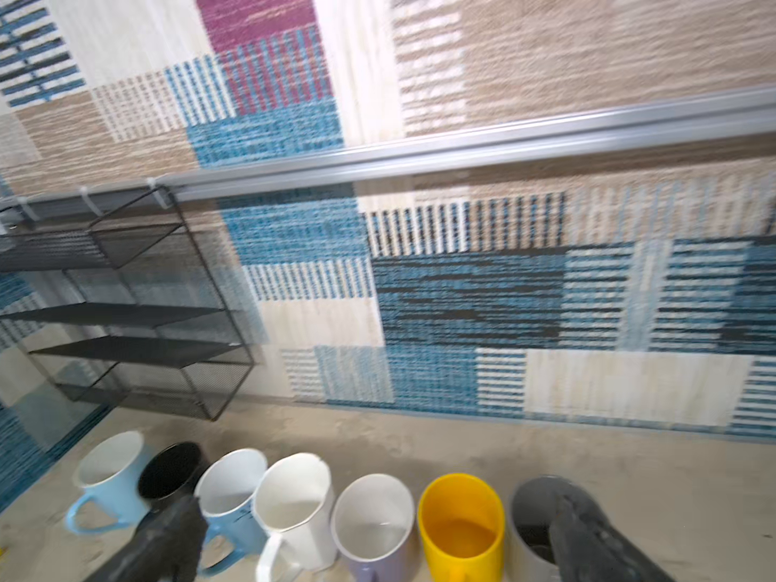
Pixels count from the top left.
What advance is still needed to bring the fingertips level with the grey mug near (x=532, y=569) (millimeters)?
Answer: Counting only the direction the gripper points, the grey mug near (x=532, y=569) is ahead of the jaw tips by 116 mm.
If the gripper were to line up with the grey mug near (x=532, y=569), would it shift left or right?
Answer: Aligning the TCP with the grey mug near (x=532, y=569) requires a shift to the right.
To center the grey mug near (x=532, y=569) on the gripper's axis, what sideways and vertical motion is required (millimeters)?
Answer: The sideways and vertical offset from the gripper's axis to the grey mug near (x=532, y=569) is 130 mm to the right and 225 mm down.
